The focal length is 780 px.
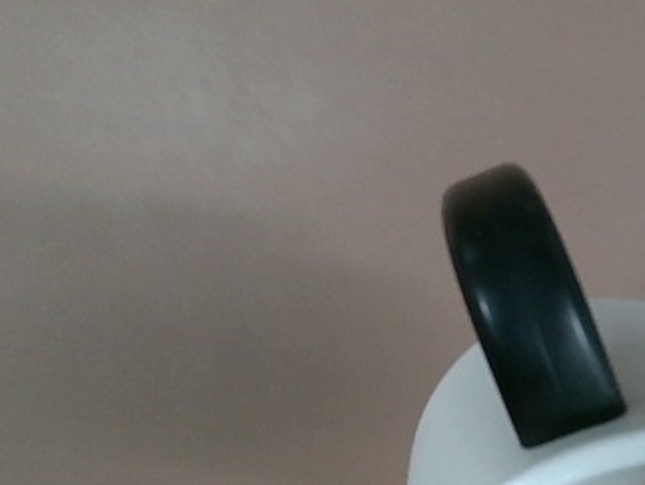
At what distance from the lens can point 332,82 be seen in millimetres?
407

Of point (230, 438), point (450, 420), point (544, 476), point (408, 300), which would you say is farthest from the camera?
point (230, 438)

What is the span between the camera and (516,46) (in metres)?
0.381

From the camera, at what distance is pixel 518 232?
10.7 centimetres

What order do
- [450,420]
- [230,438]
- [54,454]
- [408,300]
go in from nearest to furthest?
1. [450,420]
2. [408,300]
3. [230,438]
4. [54,454]

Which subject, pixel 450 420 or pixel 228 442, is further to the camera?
pixel 228 442

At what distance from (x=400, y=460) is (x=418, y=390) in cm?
4.0

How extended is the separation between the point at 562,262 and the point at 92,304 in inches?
14.90

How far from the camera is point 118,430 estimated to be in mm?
448

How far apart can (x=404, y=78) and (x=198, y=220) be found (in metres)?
0.132

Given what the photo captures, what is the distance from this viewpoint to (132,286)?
0.441m

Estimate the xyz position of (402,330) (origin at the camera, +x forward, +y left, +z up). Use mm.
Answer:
(403, -42, -46)

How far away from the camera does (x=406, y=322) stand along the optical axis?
40.3 cm

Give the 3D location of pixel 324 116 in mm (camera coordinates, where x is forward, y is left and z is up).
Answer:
(408, -2, 65)

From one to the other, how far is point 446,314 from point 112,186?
0.630 feet

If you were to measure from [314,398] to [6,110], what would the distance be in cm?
22.8

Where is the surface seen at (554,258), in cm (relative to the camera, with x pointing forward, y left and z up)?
(10.5, -3.2, -0.2)

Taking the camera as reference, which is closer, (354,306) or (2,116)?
(354,306)

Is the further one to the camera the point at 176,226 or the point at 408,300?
the point at 176,226

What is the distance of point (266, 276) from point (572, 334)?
32.4cm

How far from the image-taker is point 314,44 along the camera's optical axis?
408 millimetres

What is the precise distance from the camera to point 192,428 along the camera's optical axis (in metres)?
0.437

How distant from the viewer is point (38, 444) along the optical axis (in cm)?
46.2
